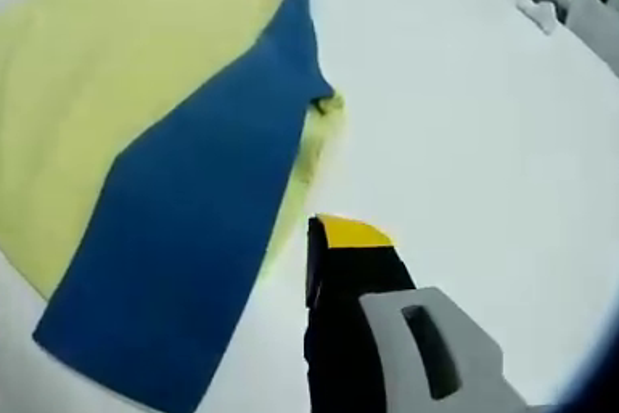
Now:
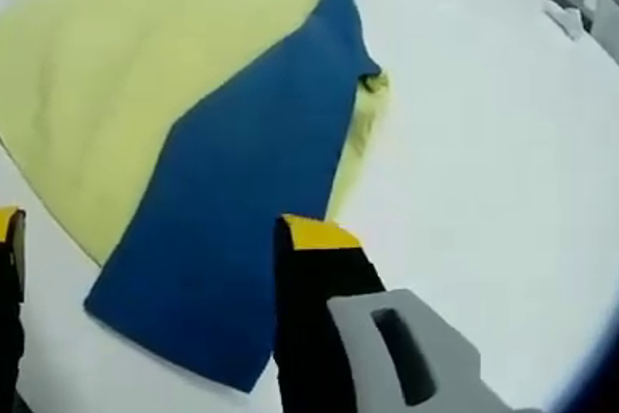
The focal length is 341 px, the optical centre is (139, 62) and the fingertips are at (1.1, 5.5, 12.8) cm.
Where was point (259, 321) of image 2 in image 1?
[204, 347]
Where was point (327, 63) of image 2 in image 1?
[277, 86]
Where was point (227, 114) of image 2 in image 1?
[174, 142]
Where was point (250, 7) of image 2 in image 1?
[203, 24]
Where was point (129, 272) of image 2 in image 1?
[75, 303]
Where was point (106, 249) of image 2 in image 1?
[52, 283]
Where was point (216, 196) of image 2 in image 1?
[158, 229]
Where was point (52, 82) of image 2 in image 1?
[3, 110]
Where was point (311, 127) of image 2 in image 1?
[256, 157]
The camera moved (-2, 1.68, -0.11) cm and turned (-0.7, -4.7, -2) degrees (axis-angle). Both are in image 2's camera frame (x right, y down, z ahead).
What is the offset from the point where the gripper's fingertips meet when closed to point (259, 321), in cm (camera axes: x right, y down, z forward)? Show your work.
In image 1: (204, 347)
Lens distortion: too large to triangulate
Estimated depth ≈ 11.2 cm
Right of the camera ≈ 5.3 cm
Down from the camera ≈ 11.5 cm
From the fingertips = (right, down, depth) − fingertips = (5.3, 11.5, 11.2) − (1.1, 5.5, 12.8) = (4.2, 6.0, -1.6) cm
Between the fingers? no
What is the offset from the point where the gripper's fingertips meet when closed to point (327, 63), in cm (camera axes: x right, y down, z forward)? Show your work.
In image 1: (277, 86)
Lens distortion: too large to triangulate
Estimated depth ≈ 21.9 cm
Right of the camera ≈ 13.5 cm
Down from the camera ≈ 0.1 cm
From the fingertips = (right, down, depth) − fingertips = (13.5, 0.1, 21.9) − (1.1, 5.5, 12.8) = (12.4, -5.4, 9.1) cm
Between the fingers? no
